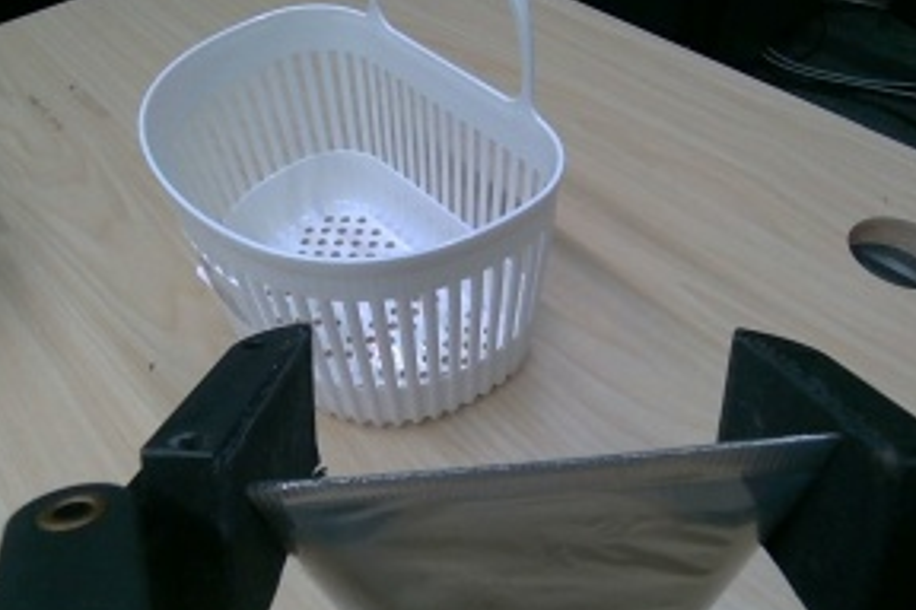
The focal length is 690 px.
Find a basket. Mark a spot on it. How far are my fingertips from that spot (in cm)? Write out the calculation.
Where the fingertips would meet: at (505, 361), depth ≈ 11.2 cm
Basket: at (360, 169), depth ≈ 34.1 cm
Ahead = object depth − fingertip depth = 34.1 − 11.2 = 22.9 cm
Right of the fingertips ≈ -5.3 cm
Down from the fingertips ≈ -8.1 cm
Straight-line distance = √(ahead² + right² + down²) = √(22.9² + (-5.3)² + (-8.1)²) = 24.9 cm
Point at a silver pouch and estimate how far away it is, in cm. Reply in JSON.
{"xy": [523, 579], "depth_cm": 7.8}
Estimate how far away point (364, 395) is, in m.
0.26
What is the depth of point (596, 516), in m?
0.07
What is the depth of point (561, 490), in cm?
7.1
